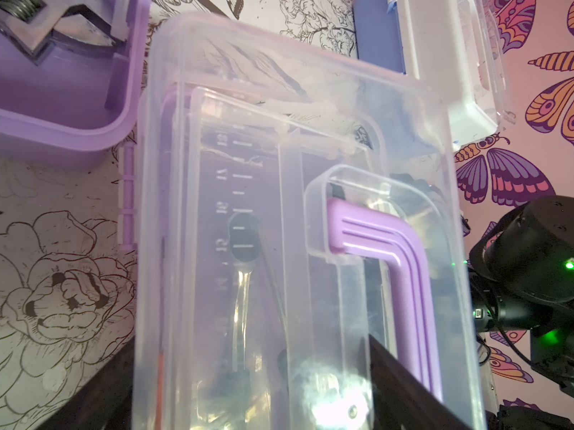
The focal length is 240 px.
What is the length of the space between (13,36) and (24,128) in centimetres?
9.9

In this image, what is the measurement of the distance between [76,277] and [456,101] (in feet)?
1.392

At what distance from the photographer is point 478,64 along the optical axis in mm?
348

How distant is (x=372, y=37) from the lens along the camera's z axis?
0.390 metres

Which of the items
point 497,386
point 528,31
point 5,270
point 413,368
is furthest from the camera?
point 497,386

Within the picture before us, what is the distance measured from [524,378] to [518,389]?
2.9 centimetres

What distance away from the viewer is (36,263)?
4.92 inches

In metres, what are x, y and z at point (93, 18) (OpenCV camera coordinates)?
(-0.137, -0.130, 0.151)

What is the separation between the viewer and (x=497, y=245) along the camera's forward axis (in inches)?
9.53

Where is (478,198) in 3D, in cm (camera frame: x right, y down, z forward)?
(44.0, -3.7, 63.0)

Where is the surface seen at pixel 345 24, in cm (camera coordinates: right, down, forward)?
(9.0, -28.2, 39.2)

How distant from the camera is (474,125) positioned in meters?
0.361

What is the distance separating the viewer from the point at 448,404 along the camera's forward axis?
0.390 feet

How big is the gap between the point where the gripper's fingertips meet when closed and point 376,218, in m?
0.067

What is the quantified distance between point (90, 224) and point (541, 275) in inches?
13.11

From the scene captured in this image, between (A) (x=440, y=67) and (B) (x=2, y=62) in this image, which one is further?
(A) (x=440, y=67)

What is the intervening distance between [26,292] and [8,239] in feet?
0.100

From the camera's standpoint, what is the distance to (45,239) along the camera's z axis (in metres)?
0.128

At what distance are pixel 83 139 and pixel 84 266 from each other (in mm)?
85

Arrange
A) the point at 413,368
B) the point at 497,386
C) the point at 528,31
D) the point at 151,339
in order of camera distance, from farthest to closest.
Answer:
the point at 497,386, the point at 528,31, the point at 413,368, the point at 151,339

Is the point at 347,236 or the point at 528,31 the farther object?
the point at 528,31

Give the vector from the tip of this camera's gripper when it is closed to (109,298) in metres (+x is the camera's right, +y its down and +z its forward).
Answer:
(-0.106, 0.004, 0.053)

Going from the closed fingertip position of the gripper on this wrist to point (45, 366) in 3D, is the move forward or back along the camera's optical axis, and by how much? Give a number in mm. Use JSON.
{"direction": "forward", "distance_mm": 28}

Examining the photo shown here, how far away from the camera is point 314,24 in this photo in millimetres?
335

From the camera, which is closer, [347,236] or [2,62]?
[347,236]

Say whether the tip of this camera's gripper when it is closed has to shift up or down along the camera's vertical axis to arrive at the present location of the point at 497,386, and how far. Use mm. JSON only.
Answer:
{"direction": "down", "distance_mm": 331}

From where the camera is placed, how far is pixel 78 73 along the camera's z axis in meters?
0.145
